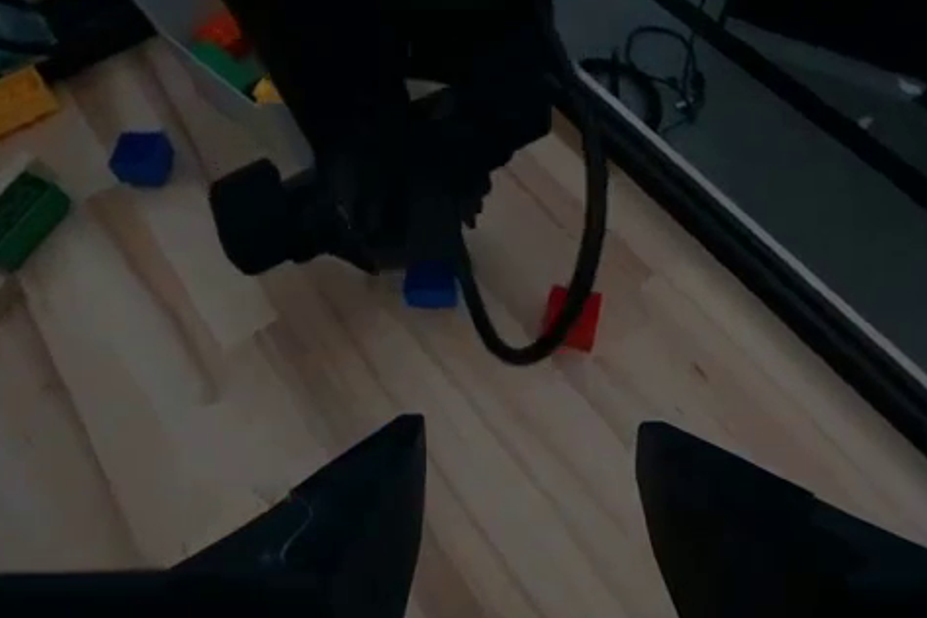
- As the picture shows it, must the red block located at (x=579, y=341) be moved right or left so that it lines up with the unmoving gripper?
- Left.
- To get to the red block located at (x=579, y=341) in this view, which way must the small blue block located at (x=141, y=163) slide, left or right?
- Right.
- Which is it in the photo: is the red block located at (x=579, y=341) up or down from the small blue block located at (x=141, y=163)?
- Down.
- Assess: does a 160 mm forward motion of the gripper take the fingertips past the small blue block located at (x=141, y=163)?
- Nope.
